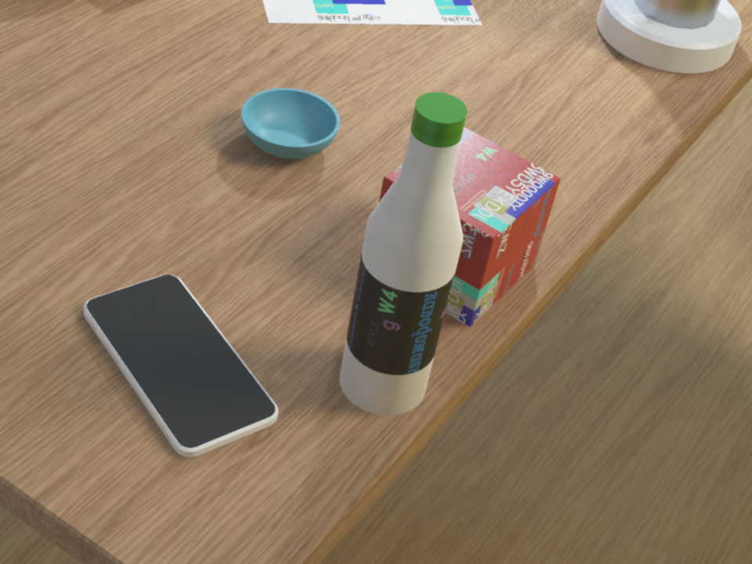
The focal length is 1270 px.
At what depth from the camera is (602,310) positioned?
2.15 m

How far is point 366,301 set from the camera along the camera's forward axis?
794 mm

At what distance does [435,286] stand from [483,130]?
0.36 meters

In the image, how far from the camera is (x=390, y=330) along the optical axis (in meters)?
0.80

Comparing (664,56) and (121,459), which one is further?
(664,56)

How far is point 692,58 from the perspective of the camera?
1205mm

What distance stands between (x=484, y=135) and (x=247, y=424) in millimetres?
400

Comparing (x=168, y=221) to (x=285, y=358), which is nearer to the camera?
(x=285, y=358)

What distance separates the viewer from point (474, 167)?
3.020 ft

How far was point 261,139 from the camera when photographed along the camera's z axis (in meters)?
1.01

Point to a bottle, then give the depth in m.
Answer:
(406,267), 0.759 m

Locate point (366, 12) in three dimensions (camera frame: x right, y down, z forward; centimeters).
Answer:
(-0.9, -25.9, 122.2)

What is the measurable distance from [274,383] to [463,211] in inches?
6.94

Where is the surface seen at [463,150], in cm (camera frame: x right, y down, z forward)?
(6.4, -9.7, 93.4)

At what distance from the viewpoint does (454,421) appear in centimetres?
192.0

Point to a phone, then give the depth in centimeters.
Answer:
(180, 365), 84.6 centimeters

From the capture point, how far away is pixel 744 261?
2301mm

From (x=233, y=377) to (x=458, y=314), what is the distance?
0.586ft

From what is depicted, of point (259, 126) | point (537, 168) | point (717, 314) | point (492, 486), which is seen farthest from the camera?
point (717, 314)
